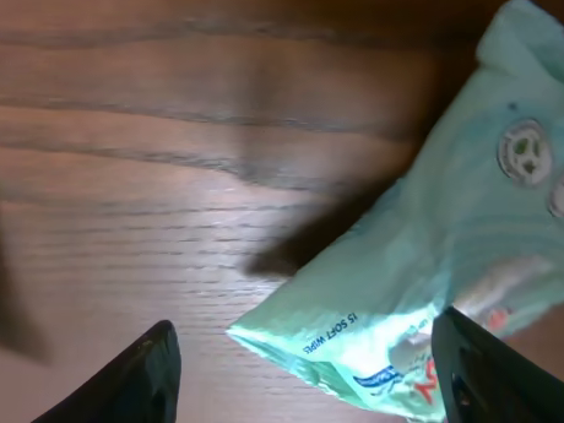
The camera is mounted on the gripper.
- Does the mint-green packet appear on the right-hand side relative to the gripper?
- Yes
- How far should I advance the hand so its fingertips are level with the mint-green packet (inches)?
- 0.7 inches
